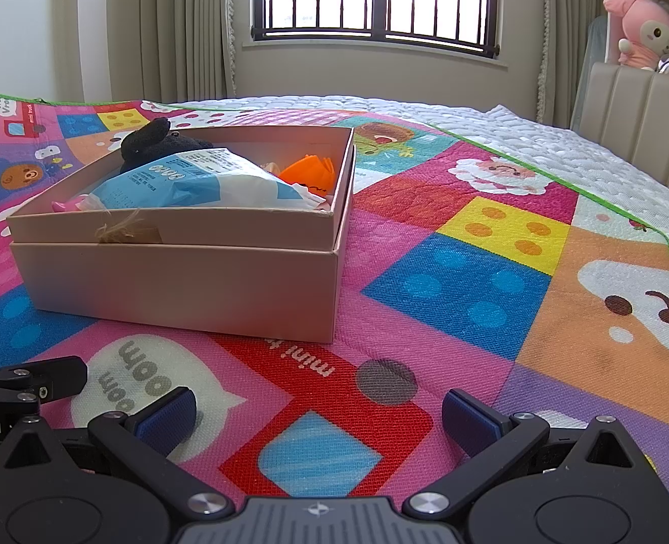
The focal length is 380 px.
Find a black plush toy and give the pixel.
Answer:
(151, 141)

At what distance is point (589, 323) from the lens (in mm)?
183

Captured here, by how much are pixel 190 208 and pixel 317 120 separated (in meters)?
0.491

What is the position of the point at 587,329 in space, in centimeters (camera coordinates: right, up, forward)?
(14.5, -2.9, 17.8)

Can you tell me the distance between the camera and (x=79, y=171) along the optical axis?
0.729 feet

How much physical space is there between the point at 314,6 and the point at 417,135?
1742 mm

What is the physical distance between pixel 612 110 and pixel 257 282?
1.384 m

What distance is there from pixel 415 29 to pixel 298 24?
0.639m

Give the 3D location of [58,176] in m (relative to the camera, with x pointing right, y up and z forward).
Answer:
(-0.414, 0.155, 0.448)

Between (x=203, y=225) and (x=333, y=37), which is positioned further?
(x=333, y=37)

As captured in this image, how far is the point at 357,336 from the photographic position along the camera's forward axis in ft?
0.589

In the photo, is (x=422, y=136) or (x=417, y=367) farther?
(x=422, y=136)

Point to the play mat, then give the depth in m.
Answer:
[489, 275], 0.229 m

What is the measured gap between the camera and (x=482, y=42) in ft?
5.737

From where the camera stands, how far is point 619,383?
5.53 inches

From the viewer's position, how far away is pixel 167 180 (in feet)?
0.586

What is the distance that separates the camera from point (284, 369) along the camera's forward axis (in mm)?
163

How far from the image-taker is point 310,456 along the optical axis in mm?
124

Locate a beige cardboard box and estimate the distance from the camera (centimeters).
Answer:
(192,285), 16.5 centimeters

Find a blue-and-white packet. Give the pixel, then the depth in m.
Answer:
[211,184], 0.179 m

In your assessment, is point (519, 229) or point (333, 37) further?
point (333, 37)

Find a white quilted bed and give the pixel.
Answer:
(590, 148)
